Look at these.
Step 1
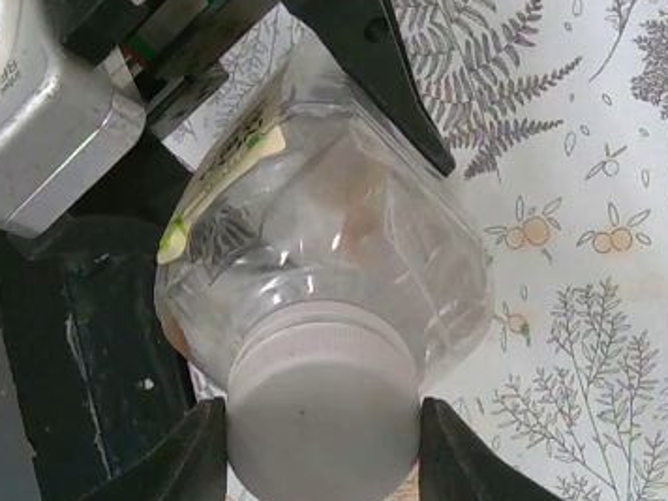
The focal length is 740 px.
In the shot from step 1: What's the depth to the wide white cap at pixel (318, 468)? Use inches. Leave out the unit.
5.6

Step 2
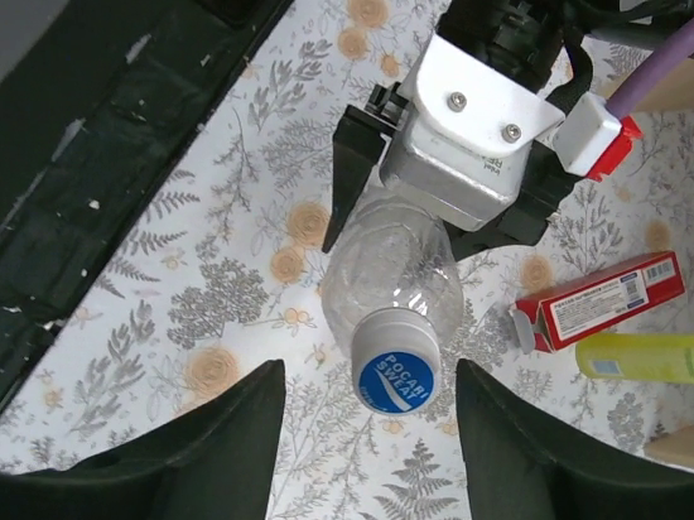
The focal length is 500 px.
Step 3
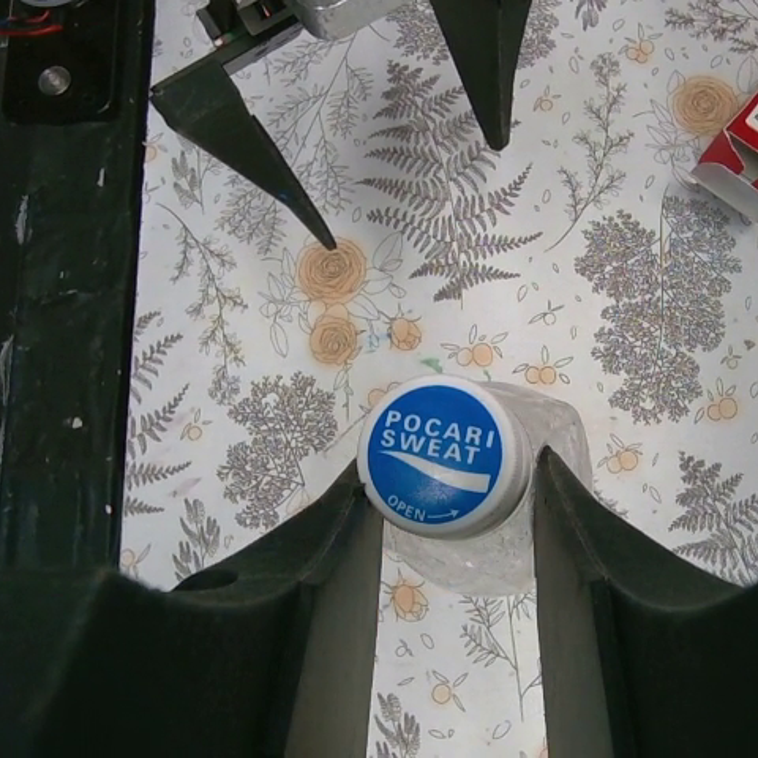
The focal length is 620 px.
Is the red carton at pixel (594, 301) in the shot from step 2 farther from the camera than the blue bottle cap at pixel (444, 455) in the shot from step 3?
Yes

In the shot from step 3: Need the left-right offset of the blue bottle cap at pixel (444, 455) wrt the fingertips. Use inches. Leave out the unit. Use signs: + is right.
-0.1

